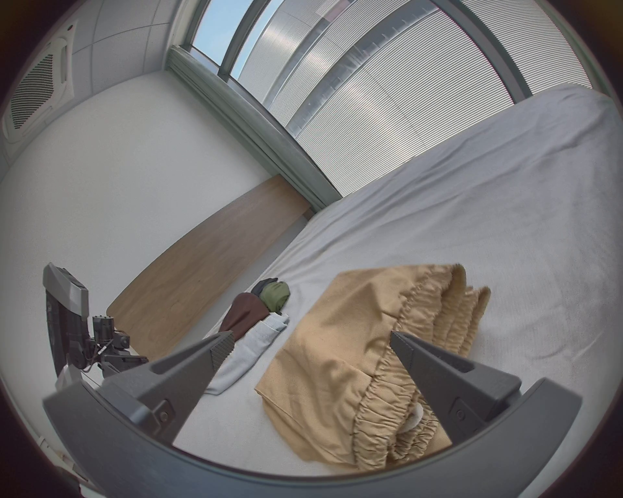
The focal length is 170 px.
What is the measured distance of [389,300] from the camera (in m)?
0.139

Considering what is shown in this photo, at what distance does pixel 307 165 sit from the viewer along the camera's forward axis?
1155 millimetres

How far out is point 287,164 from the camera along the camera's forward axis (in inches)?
46.46

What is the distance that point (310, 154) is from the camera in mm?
1205

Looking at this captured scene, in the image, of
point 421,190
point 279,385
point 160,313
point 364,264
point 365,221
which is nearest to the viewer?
point 279,385

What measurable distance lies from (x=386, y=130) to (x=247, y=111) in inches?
39.48

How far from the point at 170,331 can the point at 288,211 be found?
1.075 metres

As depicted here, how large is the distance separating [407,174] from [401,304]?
0.643 m

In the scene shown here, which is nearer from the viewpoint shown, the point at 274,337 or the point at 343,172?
the point at 274,337

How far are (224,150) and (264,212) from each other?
2.149ft

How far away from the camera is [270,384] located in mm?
183

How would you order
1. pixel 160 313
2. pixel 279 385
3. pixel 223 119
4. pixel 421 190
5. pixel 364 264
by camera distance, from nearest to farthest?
pixel 279 385
pixel 364 264
pixel 421 190
pixel 160 313
pixel 223 119

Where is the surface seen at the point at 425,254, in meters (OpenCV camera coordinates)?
(0.172, 0.007, 0.222)

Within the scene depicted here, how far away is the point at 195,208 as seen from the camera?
0.932 meters

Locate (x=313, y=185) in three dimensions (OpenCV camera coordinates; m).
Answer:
(0.020, -0.475, 1.220)

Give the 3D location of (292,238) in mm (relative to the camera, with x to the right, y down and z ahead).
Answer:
(-135, -77, 1223)

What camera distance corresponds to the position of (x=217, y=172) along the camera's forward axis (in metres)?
1.079

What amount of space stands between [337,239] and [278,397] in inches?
17.77

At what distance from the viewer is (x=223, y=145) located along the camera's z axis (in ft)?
3.780

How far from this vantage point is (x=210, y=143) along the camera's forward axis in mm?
1089

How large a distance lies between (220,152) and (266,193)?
529 mm

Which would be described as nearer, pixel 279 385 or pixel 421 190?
pixel 279 385

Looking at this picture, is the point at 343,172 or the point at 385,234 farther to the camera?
the point at 343,172
